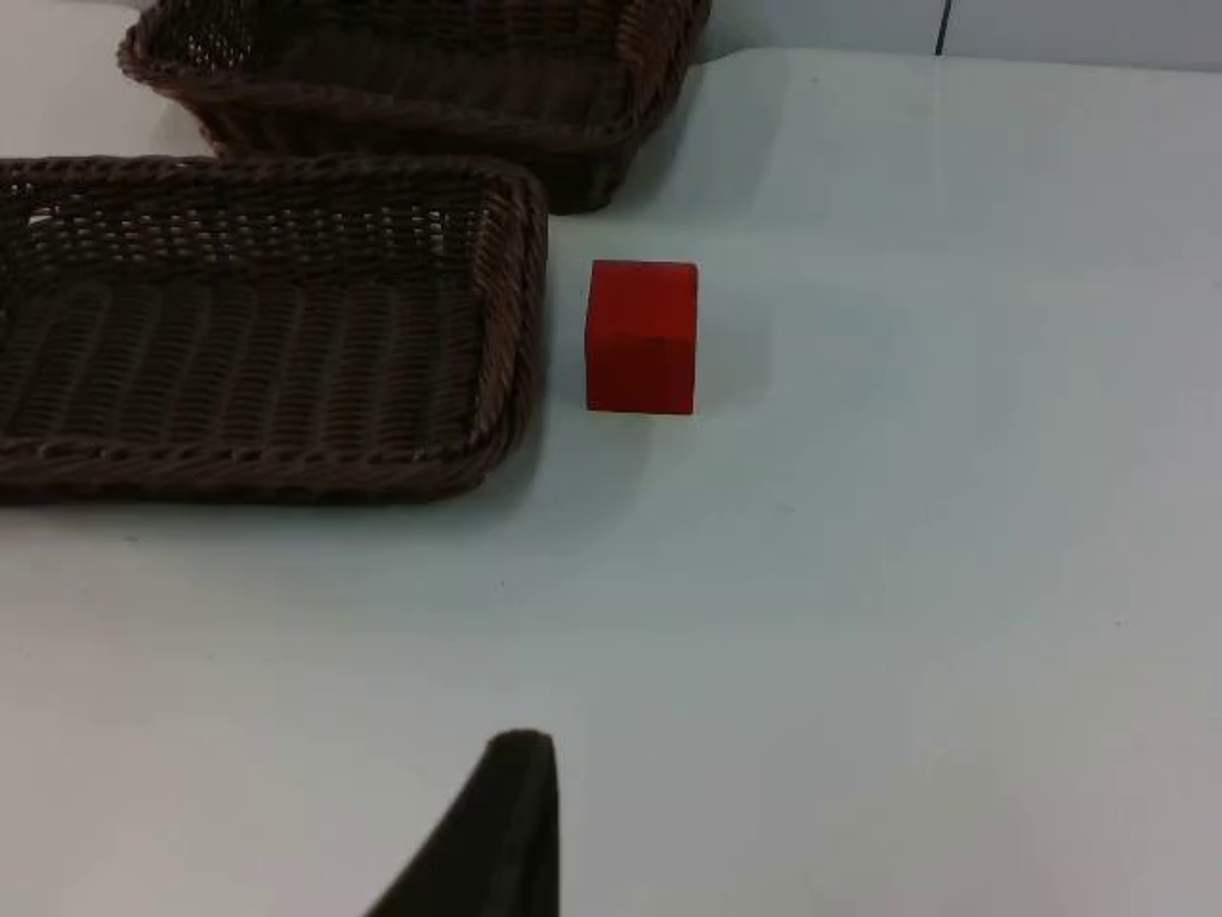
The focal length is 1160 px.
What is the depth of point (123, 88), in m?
0.71
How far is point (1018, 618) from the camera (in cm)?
45.1
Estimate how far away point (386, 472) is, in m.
0.43
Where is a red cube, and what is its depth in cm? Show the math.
Pixel: (642, 304)
Edges: (639, 411), (643, 262)
Apparent size = sqrt((643 - 639)^2 + (411 - 262)^2) = 149 px
Real size: about 6.6 cm
Depth = focal length * real size / apparent size = 1160 * 6.6 / 149 = 51.4 cm
